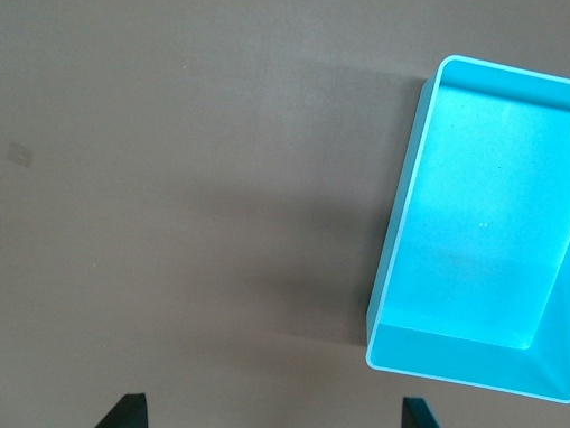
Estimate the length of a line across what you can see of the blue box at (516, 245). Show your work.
True size ≈ 32.4 cm
Endpoints: (487, 387), (551, 76)
Apparent size = √((551 - 487)² + (387 - 76)²) = 318 px
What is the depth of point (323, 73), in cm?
48.1
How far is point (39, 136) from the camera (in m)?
0.508
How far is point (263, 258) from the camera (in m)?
0.541
